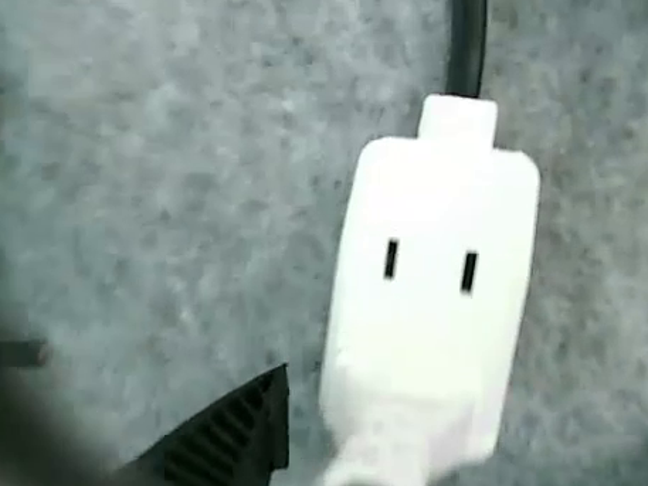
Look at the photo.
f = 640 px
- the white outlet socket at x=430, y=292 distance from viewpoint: 100 millimetres.
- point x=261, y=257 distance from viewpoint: 125 millimetres.
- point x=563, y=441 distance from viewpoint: 120 millimetres.
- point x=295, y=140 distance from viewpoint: 118 millimetres.
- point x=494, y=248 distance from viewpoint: 98 millimetres.
